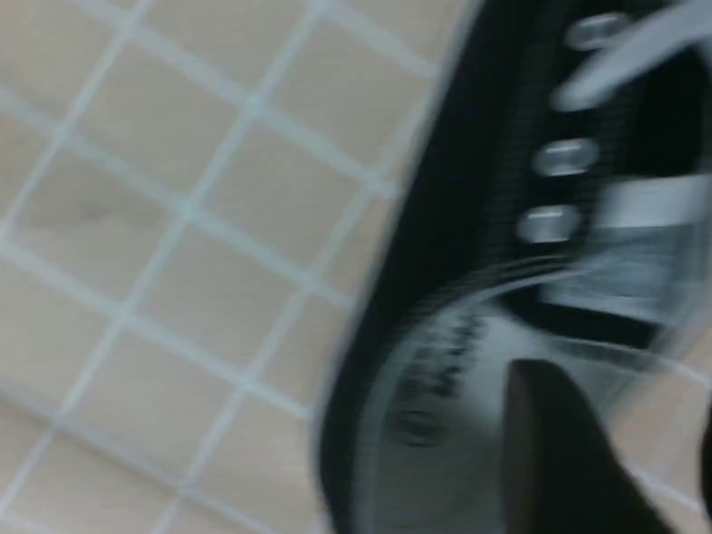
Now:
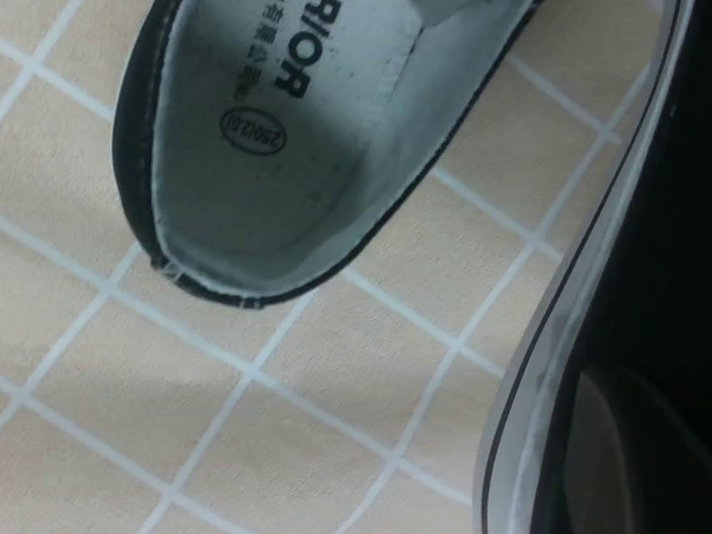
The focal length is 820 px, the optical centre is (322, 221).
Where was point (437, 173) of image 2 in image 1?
hidden
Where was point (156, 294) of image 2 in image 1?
out of view
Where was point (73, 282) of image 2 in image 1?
out of view
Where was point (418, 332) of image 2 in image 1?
out of view
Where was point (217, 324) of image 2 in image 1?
out of view
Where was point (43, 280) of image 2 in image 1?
out of view
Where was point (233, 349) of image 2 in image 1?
out of view
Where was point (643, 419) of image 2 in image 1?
on the gripper
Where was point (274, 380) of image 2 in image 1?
out of view
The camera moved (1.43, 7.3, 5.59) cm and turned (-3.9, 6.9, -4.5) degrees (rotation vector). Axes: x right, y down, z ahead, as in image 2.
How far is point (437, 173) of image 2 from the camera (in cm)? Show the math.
Same point in image 1: hidden, so can't triangulate
Estimated depth ≈ 23.9 cm
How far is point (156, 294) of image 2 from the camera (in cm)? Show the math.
Same point in image 1: out of view, so can't triangulate
Estimated depth ≈ 22.8 cm
